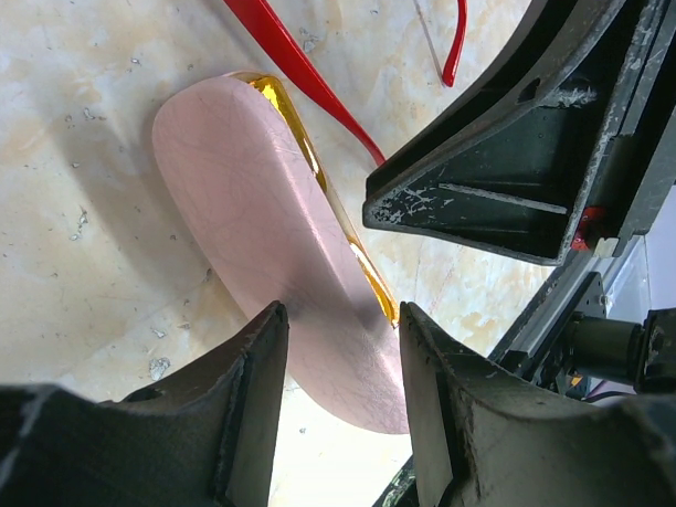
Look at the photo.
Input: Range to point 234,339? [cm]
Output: about 11.0 centimetres
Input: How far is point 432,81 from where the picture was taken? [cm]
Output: about 29.1 centimetres
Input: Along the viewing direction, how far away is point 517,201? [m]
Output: about 0.158 metres
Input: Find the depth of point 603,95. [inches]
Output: about 5.1 inches
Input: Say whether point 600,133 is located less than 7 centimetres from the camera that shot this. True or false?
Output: false
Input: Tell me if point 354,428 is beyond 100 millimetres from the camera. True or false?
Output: true
